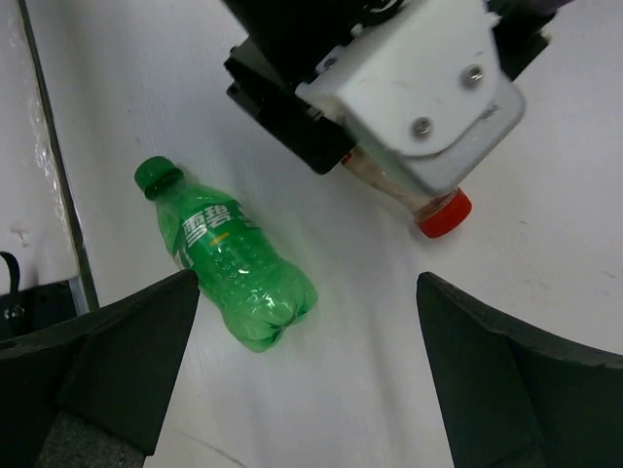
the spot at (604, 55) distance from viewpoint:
30.2 centimeters
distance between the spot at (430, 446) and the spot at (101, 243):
30.5 centimeters
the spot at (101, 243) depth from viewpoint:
29.8 centimeters
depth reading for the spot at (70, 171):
29.8 centimeters
